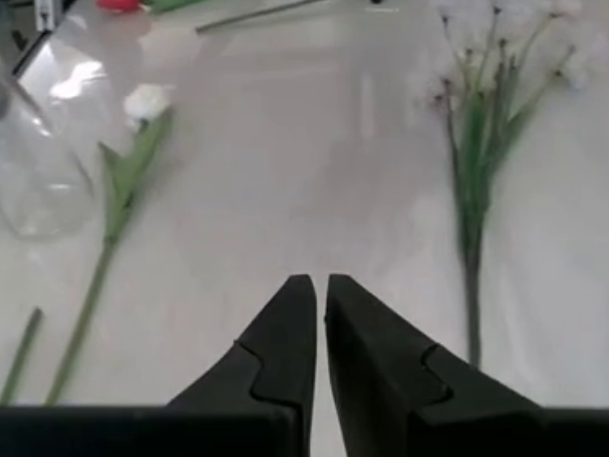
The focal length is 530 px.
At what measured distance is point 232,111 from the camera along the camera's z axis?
15.36 inches

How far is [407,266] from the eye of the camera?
274 millimetres

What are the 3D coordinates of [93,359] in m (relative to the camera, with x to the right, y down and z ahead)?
(-0.105, 0.065, 0.257)

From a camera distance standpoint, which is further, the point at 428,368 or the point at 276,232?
the point at 276,232

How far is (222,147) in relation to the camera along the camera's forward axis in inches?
14.23

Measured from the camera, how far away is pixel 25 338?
0.268 meters

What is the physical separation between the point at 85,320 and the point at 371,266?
0.153 m

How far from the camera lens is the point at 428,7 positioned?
46.6cm

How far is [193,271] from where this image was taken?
0.946ft

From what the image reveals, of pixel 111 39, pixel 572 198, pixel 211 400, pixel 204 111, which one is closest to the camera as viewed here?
pixel 211 400

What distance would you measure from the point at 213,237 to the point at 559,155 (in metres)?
0.208

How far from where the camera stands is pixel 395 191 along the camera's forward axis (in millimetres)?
313

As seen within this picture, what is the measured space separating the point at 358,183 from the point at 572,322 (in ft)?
0.445

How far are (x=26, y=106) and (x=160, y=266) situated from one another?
0.390ft

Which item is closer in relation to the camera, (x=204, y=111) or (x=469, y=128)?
(x=469, y=128)

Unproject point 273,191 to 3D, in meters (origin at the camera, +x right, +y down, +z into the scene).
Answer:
(-0.020, -0.023, 0.325)

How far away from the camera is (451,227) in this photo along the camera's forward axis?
0.289m

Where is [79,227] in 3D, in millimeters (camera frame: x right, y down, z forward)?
(-142, 0, 324)

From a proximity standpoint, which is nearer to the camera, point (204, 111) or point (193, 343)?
point (193, 343)

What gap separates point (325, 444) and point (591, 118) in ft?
0.851

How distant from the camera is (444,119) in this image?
0.352 m

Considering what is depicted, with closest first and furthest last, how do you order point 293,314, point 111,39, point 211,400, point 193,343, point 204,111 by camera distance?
point 211,400, point 293,314, point 193,343, point 204,111, point 111,39

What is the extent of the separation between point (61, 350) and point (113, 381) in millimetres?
37
